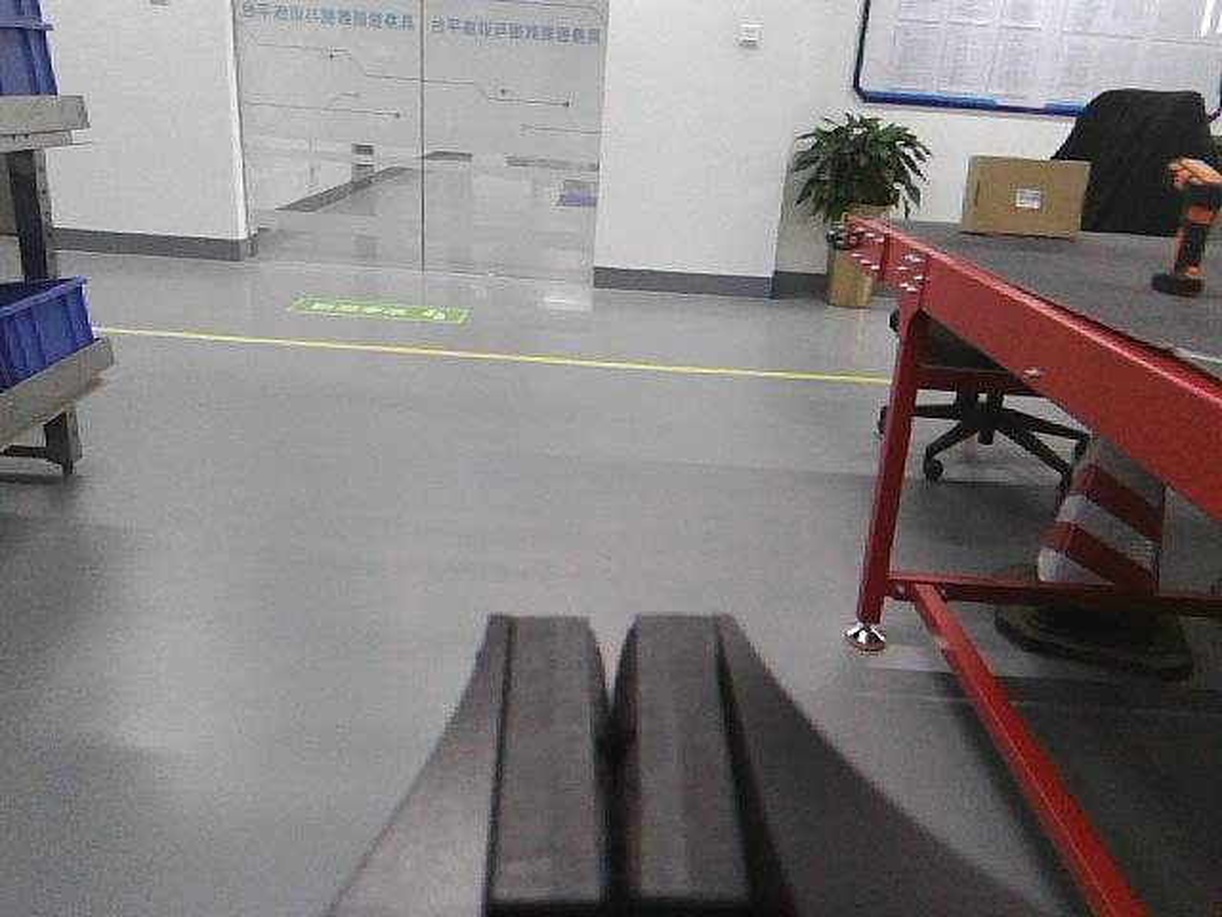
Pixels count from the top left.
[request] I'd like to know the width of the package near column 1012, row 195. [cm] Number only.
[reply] 14.4
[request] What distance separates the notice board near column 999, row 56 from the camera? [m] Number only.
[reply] 4.819
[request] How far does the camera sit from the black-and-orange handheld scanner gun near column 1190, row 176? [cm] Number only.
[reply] 131.5
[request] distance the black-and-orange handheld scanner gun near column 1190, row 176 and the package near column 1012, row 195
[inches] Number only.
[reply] 22.8
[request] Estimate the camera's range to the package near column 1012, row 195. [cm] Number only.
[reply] 188.4
